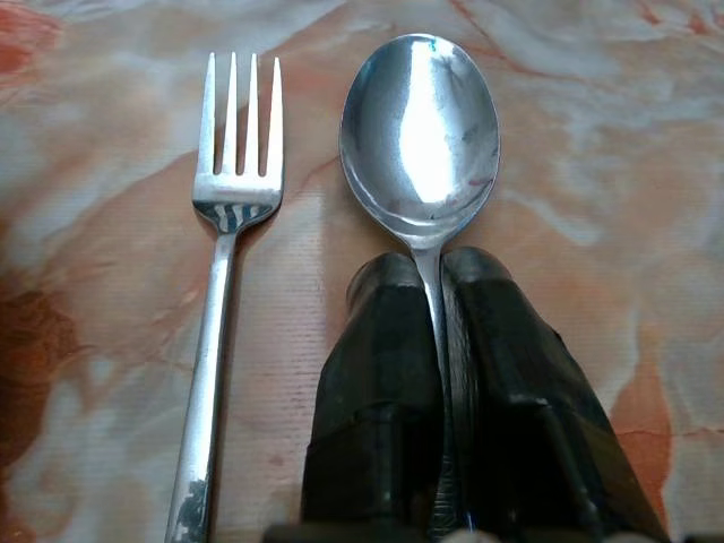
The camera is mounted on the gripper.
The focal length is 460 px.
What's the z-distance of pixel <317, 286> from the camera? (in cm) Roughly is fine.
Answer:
11cm.
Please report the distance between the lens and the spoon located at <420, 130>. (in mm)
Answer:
117mm.
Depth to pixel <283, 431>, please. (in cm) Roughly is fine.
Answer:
9cm.
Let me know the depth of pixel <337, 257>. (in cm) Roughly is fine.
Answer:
11cm.
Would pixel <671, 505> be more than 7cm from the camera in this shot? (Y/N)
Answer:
Y.
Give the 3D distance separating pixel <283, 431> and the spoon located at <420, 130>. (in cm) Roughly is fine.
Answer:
8cm.
